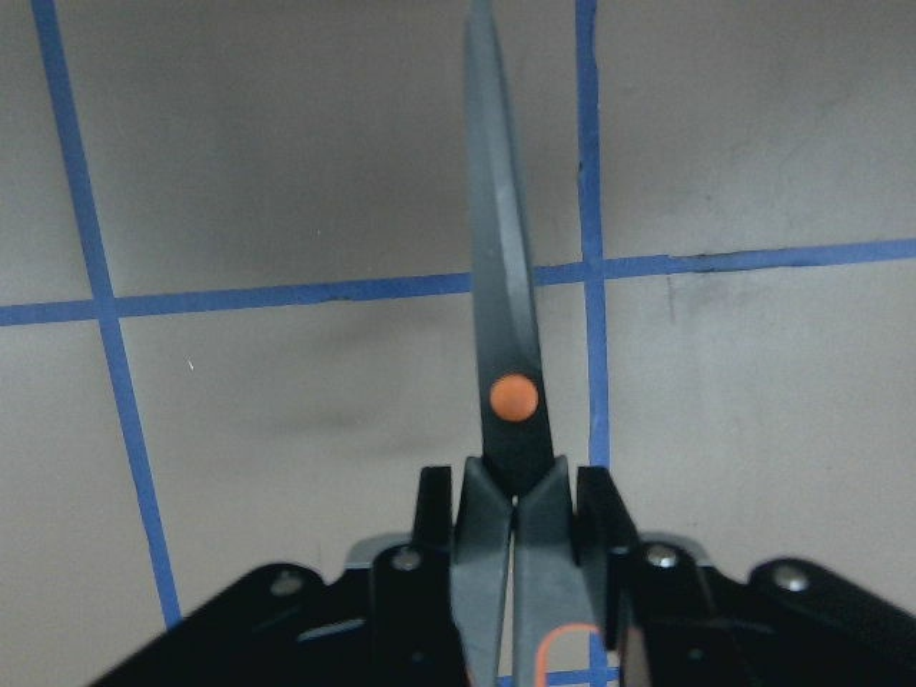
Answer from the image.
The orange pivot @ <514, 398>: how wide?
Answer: 1.0 cm.
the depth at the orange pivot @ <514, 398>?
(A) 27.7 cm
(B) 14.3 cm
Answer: B
